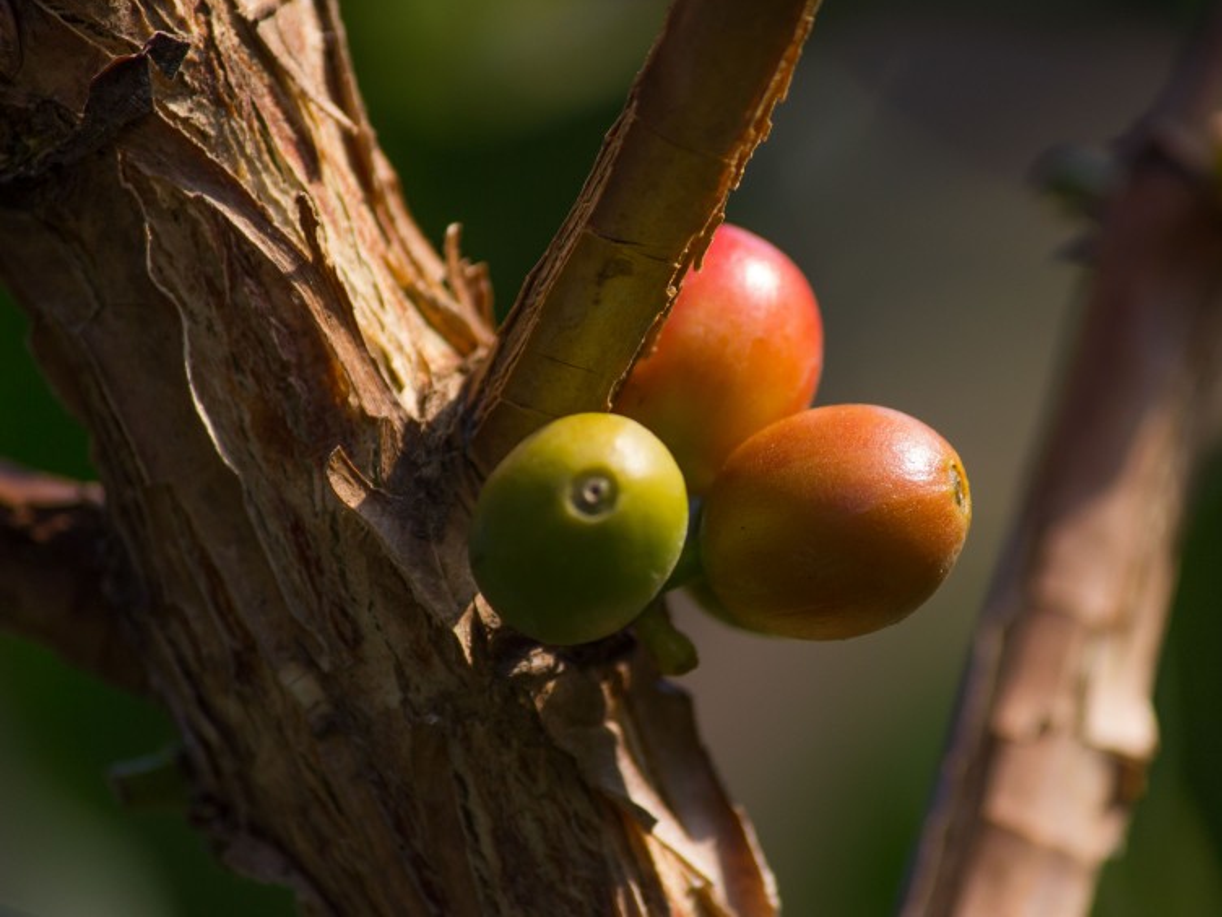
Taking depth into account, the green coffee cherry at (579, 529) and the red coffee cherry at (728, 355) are 2 centimeters apart.
